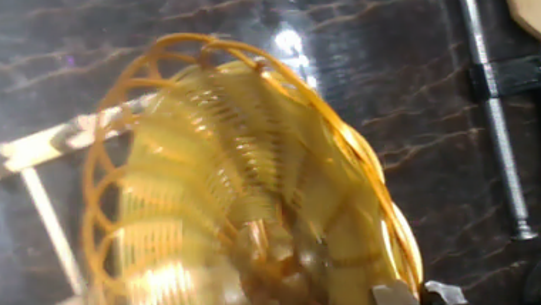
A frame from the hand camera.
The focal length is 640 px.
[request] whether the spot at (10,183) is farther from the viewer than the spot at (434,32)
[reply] No.
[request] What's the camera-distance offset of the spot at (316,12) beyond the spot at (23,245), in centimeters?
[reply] About 13.7 cm.
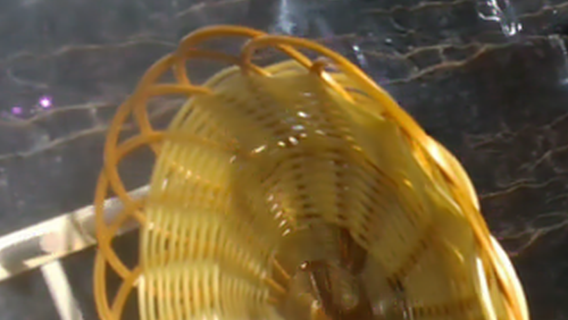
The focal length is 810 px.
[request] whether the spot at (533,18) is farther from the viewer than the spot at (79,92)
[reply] Yes.
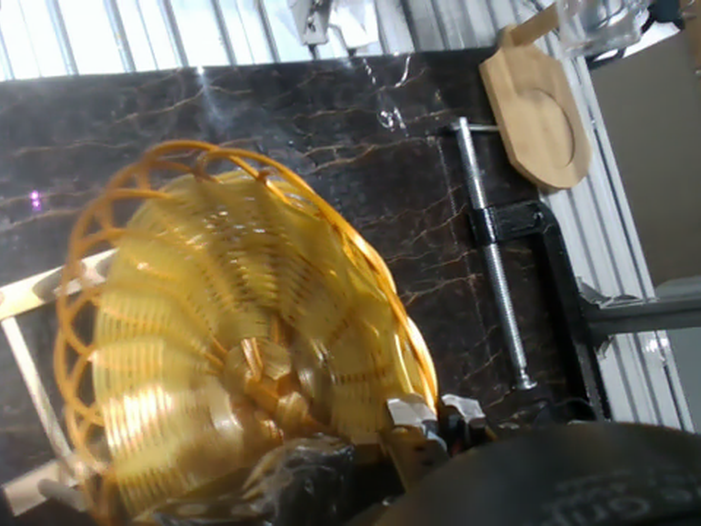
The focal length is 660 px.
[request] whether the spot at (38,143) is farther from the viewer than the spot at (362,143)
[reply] No.
